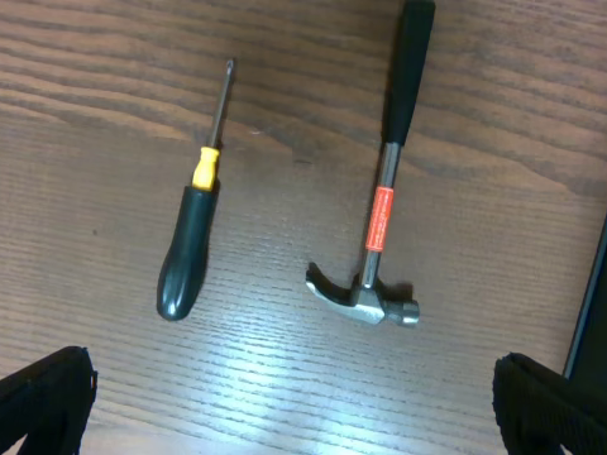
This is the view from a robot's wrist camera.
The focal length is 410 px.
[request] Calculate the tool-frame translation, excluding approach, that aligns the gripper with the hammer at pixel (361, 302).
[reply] 3.7 cm to the right, 6.6 cm down
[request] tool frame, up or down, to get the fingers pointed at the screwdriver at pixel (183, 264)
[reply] down
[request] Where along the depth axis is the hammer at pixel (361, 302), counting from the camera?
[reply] 23.0 cm
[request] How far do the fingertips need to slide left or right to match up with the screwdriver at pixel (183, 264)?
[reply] 6.1 cm to the left
